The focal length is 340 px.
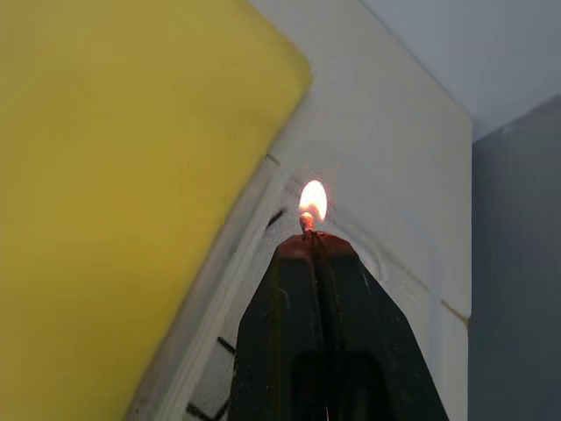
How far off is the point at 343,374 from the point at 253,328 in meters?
0.018

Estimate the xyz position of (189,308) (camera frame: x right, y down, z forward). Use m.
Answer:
(-0.054, 0.059, 0.196)

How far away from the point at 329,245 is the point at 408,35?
1.986ft

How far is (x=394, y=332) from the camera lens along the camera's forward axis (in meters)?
0.064

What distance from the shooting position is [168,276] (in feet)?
0.642

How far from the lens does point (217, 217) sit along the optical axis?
230 millimetres

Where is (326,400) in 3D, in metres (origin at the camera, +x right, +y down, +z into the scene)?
(0.008, 0.036, 0.063)

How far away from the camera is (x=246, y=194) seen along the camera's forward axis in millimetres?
252

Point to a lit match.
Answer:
(306,220)

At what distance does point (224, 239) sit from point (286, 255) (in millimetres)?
153

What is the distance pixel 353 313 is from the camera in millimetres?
64

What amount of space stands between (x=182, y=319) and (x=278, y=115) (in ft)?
0.636

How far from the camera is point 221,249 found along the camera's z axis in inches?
8.76

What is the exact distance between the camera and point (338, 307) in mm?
66

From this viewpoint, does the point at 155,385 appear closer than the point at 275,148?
Yes

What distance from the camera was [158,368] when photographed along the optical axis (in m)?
0.174

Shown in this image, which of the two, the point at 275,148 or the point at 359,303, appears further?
the point at 275,148
